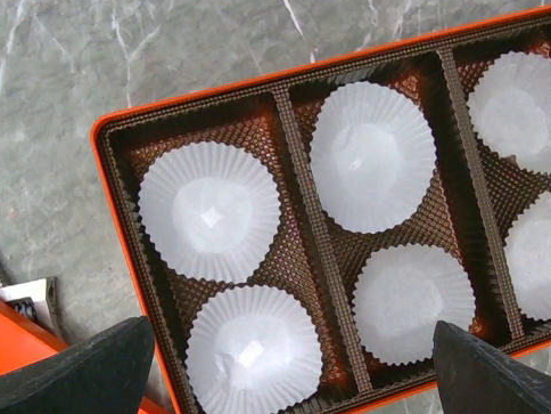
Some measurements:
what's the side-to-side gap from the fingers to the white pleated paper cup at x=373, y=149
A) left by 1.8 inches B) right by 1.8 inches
B)
